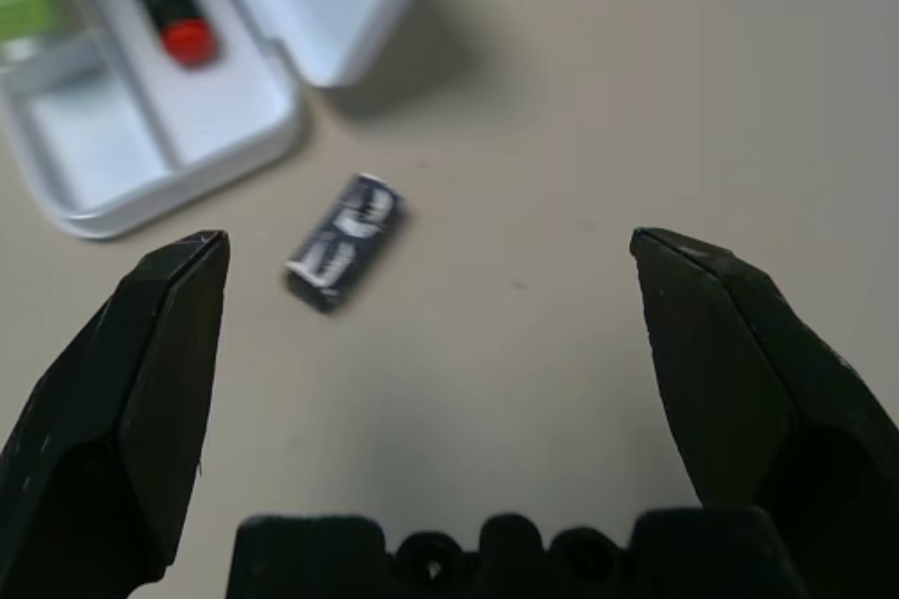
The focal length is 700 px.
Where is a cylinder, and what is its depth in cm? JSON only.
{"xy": [346, 245], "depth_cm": 21.3}
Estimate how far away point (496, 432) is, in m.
0.200
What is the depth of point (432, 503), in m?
0.192
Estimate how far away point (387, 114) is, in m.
0.240
